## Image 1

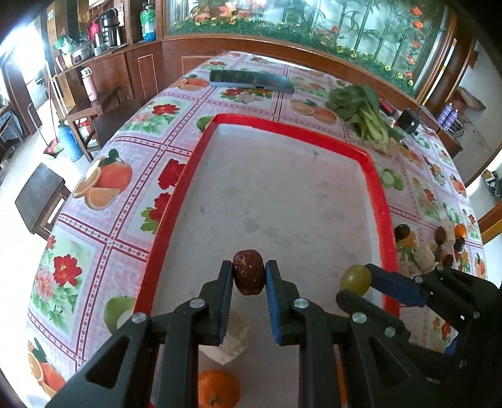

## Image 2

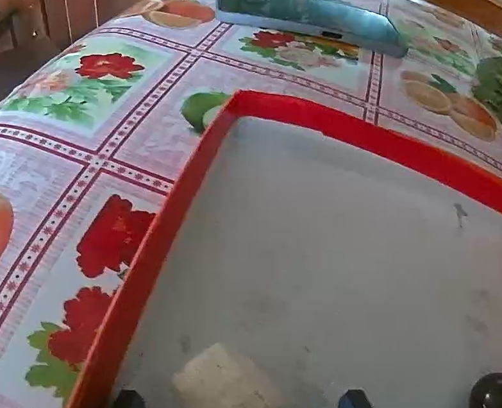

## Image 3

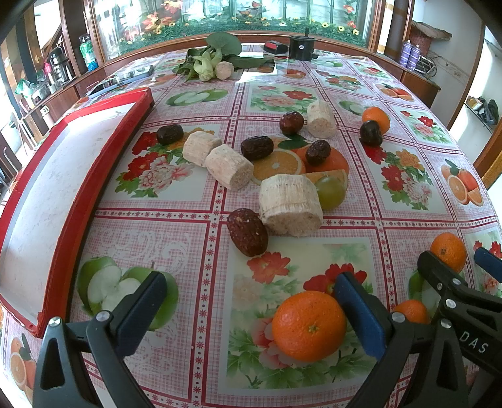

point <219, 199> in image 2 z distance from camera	169mm
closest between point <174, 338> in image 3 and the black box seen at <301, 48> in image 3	point <174, 338> in image 3
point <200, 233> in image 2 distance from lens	156mm
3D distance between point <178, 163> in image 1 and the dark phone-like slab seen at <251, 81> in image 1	236mm
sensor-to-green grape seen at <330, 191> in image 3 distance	124mm
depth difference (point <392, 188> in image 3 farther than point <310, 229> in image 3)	36mm
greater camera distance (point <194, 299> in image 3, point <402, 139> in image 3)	point <402, 139> in image 3
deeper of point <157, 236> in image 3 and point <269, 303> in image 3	point <157, 236> in image 3
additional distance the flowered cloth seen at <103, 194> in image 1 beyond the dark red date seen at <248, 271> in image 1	46mm
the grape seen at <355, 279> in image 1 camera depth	112mm
